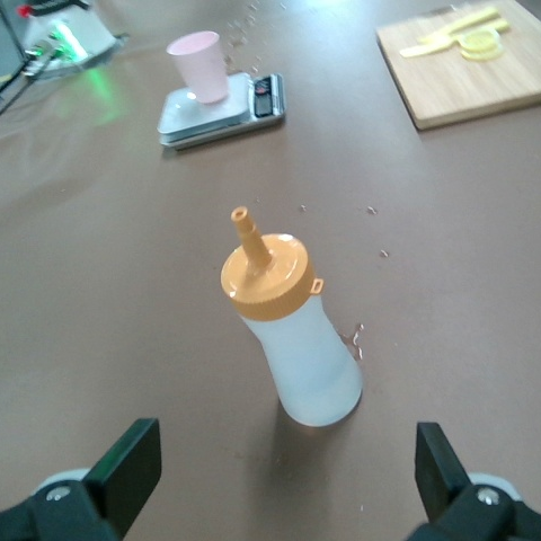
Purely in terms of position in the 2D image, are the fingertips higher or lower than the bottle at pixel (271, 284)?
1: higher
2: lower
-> 2
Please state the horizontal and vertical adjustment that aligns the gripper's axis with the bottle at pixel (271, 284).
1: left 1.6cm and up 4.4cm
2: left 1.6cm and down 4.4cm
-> 1
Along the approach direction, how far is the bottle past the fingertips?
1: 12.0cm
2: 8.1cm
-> 2
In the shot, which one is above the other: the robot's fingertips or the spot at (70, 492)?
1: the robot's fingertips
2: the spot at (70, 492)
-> 1
